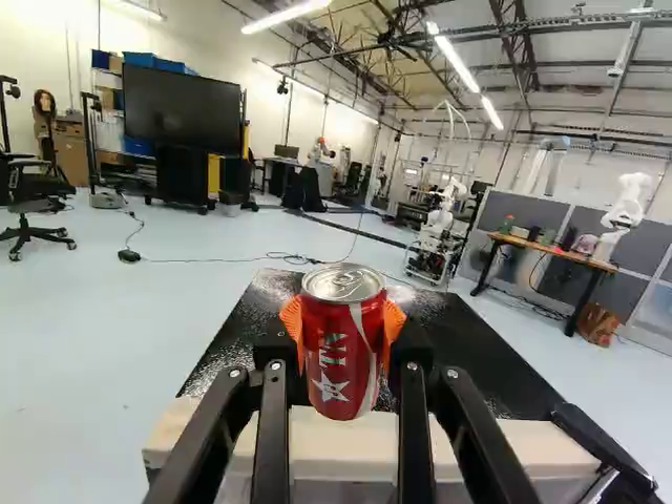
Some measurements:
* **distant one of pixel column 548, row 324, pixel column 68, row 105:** pixel column 68, row 105
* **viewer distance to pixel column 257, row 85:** 5.84 m
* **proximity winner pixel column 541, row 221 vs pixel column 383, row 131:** pixel column 541, row 221
